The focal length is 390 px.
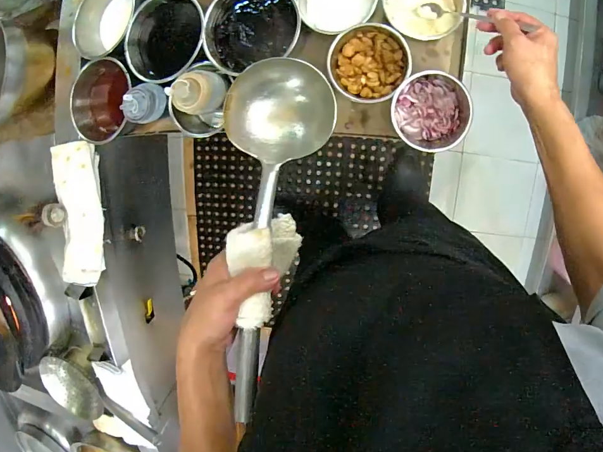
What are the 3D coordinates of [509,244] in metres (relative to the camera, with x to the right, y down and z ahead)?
(0.840, 0.067, 1.425)

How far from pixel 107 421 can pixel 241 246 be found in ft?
3.14

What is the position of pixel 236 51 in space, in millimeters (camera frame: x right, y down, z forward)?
(-113, -275, 571)

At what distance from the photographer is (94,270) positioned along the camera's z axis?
30.91 inches

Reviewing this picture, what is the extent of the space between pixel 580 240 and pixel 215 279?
40.0cm

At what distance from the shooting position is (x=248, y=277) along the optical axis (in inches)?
15.39

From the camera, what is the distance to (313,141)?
0.46 metres

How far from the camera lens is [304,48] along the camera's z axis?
0.61m

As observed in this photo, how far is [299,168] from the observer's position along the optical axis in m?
1.47

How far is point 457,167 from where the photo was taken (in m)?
1.38

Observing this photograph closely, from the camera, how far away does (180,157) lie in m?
1.59

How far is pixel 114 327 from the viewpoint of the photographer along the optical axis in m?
0.86

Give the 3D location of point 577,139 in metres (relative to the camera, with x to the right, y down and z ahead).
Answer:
(0.296, -0.105, 0.345)

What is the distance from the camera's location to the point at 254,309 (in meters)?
0.39

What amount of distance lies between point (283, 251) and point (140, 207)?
681mm

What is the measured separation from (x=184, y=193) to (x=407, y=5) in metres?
1.29
